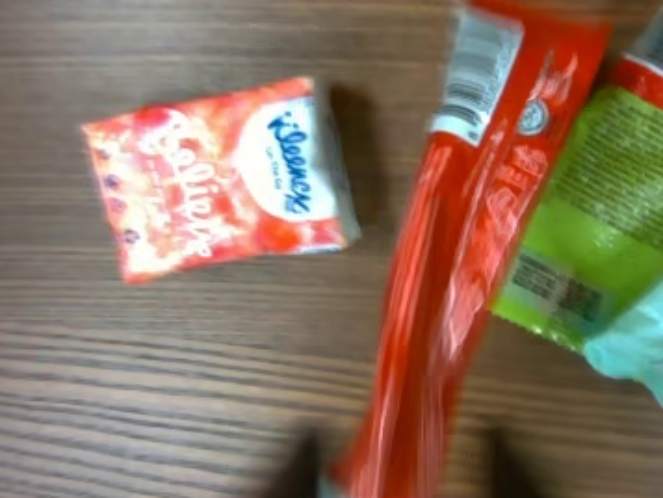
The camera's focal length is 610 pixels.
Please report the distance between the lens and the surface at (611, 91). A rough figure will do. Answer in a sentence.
It's about 169 millimetres away.
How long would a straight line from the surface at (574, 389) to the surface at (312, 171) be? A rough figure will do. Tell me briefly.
Around 121 millimetres, point to point.
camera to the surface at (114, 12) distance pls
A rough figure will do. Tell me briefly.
Roughly 210 millimetres from the viewpoint.
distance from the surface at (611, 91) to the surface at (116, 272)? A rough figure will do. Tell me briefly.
roughly 181 millimetres
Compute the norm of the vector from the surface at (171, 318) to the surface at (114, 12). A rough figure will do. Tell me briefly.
About 108 millimetres apart.
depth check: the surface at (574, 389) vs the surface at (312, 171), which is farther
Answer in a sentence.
I think the surface at (574, 389).
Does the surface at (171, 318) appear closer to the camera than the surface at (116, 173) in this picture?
no
